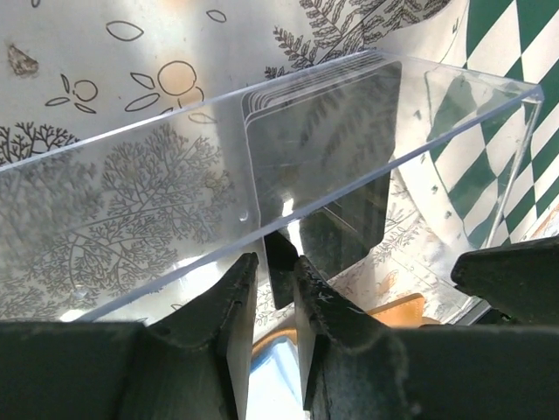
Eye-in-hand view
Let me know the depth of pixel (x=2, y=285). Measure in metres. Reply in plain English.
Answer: From where the picture was taken, pixel (x=2, y=285) is about 0.106m away.
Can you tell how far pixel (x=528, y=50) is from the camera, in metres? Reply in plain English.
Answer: Looking through the camera, pixel (x=528, y=50) is about 0.203m away.
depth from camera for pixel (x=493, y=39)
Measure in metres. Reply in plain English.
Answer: From the lens, pixel (x=493, y=39) is about 0.181m away.
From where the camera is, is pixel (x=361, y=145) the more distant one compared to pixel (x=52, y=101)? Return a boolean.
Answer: True
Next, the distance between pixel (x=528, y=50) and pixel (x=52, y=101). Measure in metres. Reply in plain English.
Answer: Pixel (x=52, y=101) lies at a distance from pixel (x=528, y=50) of about 0.229m.
